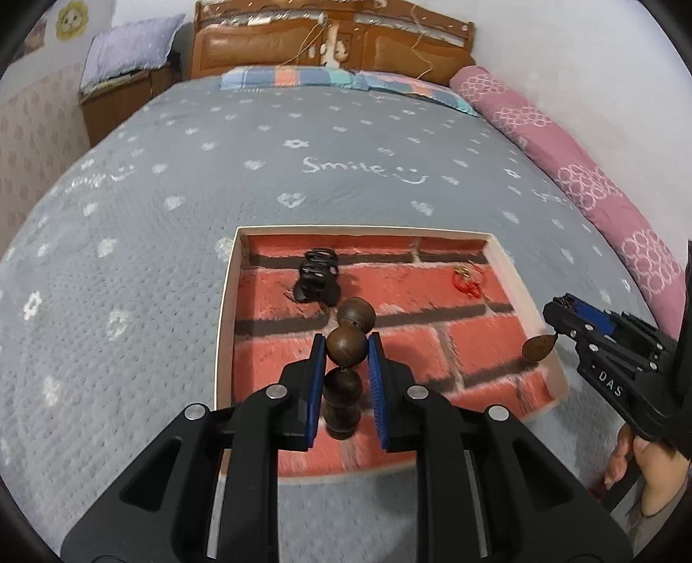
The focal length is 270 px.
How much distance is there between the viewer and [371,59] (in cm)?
119.0

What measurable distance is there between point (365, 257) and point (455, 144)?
60.5 cm

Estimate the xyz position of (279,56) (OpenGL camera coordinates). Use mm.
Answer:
(-374, 1222, -1079)

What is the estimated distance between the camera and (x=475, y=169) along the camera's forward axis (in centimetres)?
57.8

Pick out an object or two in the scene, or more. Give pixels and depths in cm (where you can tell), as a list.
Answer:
- red heart trinket (467,279): 31.0 cm
- rolled pink blanket (584,173)
- brown wooden bead bracelet (348,342)
- grey quilt (302,165): 45.0 cm
- shallow box (224,312): 20.7 cm

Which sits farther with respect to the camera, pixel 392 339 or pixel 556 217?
pixel 556 217

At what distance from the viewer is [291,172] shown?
1.406ft

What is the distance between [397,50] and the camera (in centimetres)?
115.0

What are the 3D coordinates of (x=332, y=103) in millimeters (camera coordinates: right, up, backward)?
(-46, 589, -781)

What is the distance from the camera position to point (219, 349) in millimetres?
183

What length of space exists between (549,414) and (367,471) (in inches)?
8.84

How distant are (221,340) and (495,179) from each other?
667mm

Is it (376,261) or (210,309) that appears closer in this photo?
(210,309)

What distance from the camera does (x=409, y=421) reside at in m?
0.067

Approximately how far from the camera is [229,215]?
335 mm

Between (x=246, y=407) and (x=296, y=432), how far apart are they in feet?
0.052

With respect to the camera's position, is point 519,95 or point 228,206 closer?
point 228,206

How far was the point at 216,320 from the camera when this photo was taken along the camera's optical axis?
0.769ft
